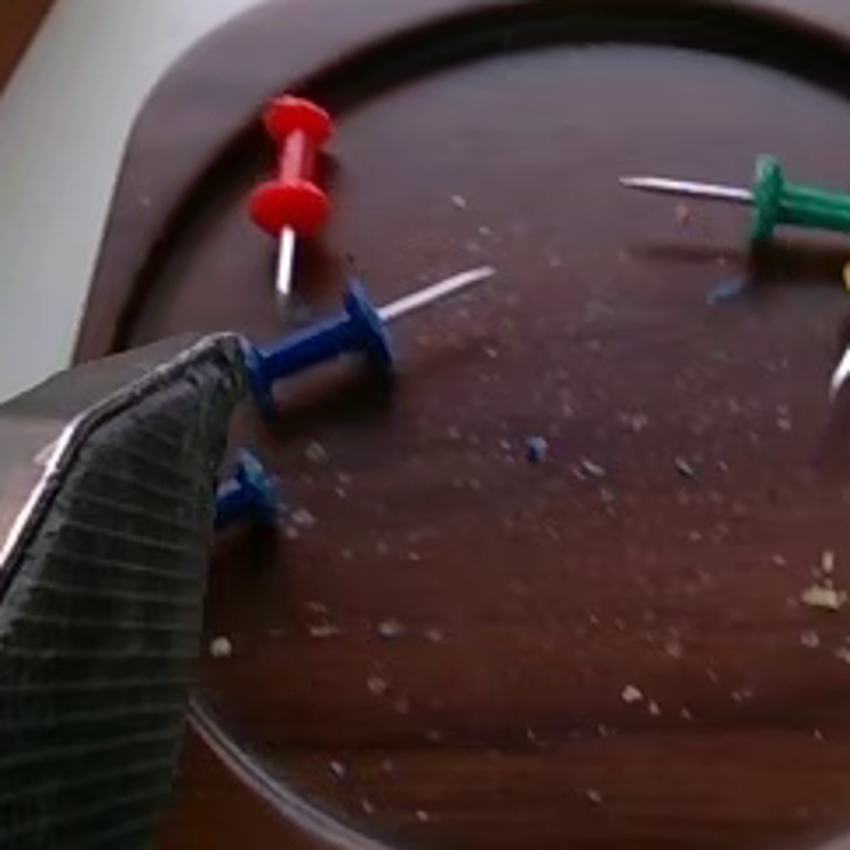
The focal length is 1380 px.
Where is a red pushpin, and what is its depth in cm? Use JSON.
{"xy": [285, 204], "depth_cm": 13.0}
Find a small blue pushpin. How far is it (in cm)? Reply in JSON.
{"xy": [246, 494], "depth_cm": 11.8}
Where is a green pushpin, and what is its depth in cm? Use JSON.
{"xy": [781, 204], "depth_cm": 13.2}
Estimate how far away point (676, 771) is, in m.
0.10
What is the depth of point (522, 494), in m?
0.12
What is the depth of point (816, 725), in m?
0.10
